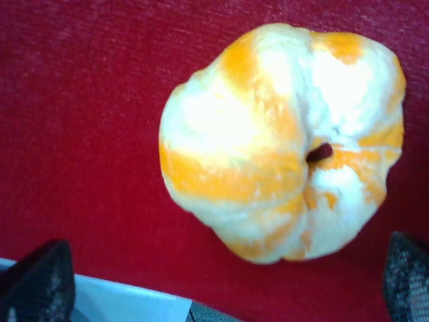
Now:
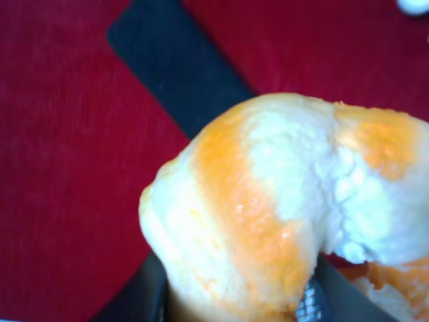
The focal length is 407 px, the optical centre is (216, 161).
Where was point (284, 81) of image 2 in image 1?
out of view
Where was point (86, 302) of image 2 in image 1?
on the gripper
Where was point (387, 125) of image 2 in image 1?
moved
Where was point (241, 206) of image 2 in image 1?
moved
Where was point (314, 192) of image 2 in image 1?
moved
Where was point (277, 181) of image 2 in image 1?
moved
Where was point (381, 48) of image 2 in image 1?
out of view
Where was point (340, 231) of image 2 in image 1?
moved
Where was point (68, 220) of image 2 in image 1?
out of view
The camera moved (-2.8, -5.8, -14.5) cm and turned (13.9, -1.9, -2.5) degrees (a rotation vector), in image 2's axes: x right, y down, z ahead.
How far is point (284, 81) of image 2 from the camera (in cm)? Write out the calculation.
Match in image 1: out of view, so can't triangulate
Estimated depth ≈ 29.7 cm
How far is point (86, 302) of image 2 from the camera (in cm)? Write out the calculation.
Match in image 1: it moves with the camera, so can't triangulate
Estimated depth ≈ 9.1 cm
